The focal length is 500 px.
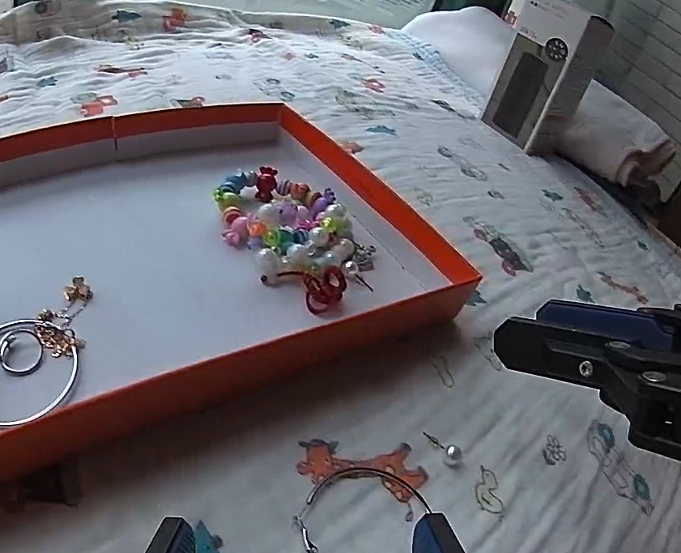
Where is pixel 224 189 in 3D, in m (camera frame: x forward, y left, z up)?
(0.254, 0.059, 0.047)

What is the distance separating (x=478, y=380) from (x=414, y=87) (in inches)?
16.63

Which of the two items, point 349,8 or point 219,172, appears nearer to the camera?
point 219,172

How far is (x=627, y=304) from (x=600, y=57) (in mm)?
292

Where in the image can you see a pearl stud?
[453,457]

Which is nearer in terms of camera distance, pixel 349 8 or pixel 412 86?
pixel 412 86

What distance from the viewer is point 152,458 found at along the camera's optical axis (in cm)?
14.7

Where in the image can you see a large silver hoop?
(19, 365)

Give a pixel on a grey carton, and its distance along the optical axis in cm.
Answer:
(546,76), 45.3 cm

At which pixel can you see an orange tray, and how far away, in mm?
[141,400], 138 mm

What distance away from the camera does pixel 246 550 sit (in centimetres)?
13.2

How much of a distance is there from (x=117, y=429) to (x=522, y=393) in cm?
17.8

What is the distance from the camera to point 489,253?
1.012ft

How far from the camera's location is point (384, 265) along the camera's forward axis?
0.860 feet

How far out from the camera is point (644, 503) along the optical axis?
0.191 m

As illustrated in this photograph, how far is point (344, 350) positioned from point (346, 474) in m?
0.052

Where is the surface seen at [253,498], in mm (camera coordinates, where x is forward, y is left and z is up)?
(146, 28, -71)

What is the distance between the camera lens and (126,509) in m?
0.130

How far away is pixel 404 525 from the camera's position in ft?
0.504

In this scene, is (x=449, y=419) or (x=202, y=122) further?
(x=202, y=122)

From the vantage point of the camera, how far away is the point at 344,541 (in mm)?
144
